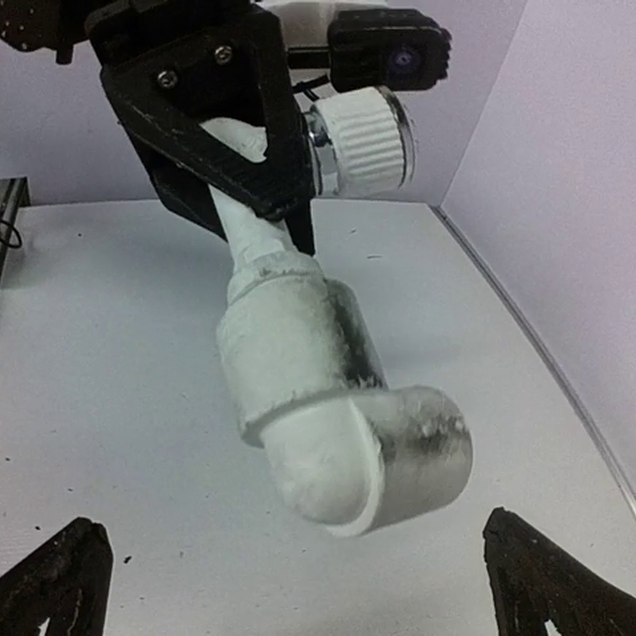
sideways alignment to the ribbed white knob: 2.2 cm right.
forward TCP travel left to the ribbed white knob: 8.7 cm.
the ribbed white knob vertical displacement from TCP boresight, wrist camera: 7.9 cm up.
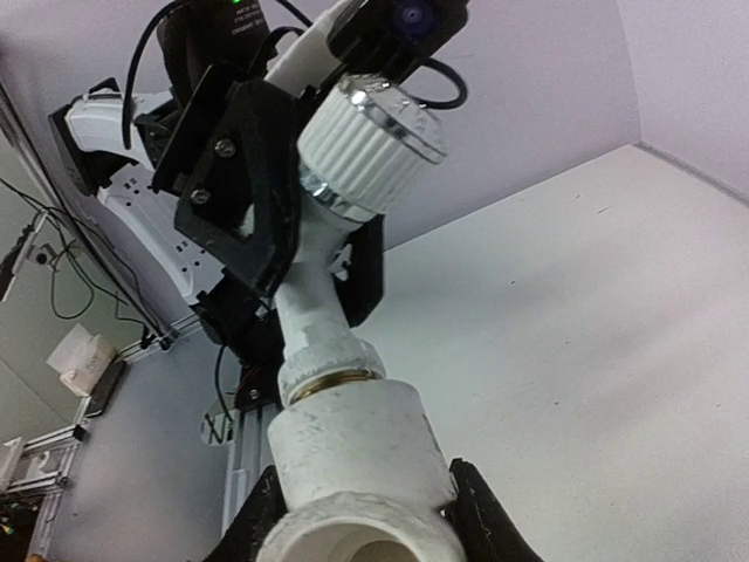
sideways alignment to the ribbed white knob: 0.1 cm left.
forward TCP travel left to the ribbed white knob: 3.9 cm.
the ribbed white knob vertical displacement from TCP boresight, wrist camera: 7.6 cm up.
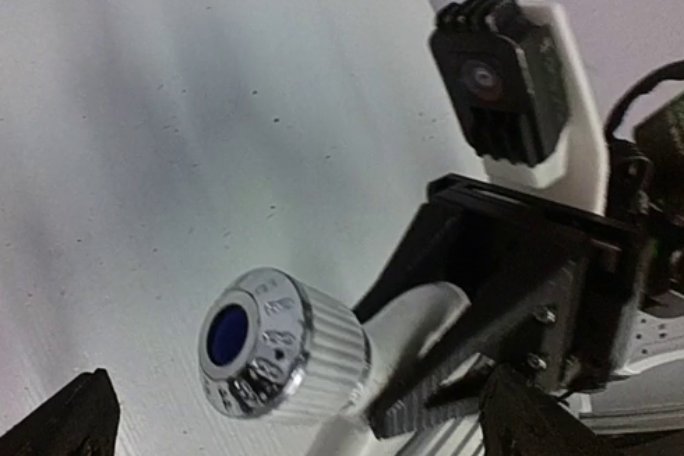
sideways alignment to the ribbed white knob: 0.5 cm left.
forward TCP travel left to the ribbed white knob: 0.8 cm.
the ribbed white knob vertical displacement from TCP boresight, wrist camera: 0.8 cm up.
